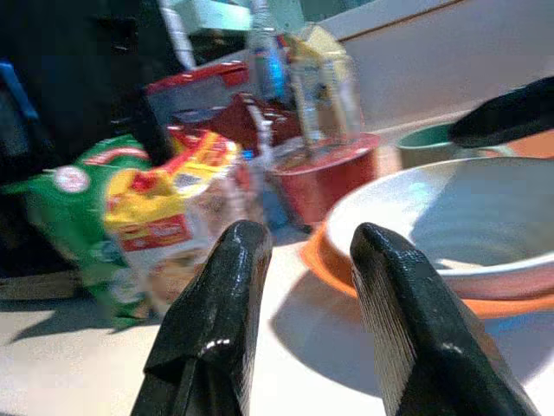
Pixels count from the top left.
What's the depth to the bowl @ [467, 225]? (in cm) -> 27.3 cm
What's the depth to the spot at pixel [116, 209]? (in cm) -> 30.1 cm
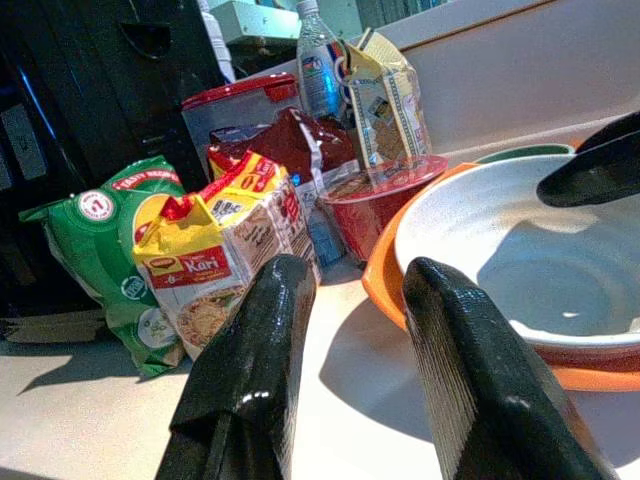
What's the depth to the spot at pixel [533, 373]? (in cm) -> 6.1 cm
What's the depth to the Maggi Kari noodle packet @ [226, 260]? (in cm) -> 28.7 cm
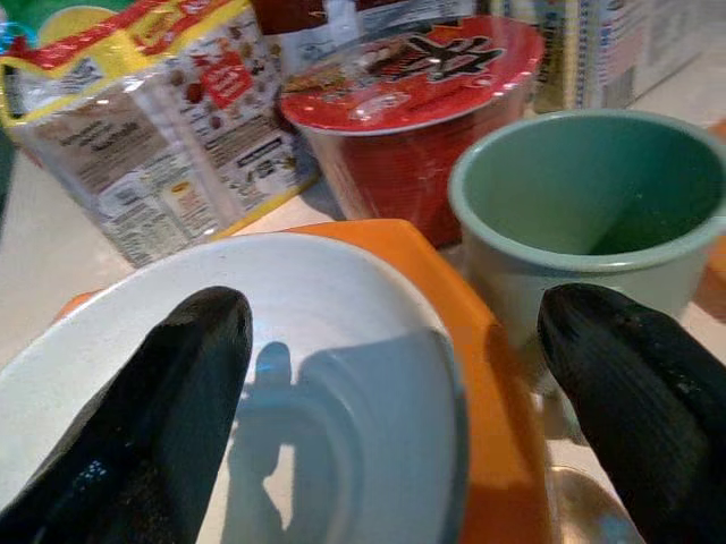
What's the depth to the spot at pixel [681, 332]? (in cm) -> 7.2 cm
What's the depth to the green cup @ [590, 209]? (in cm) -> 18.6 cm
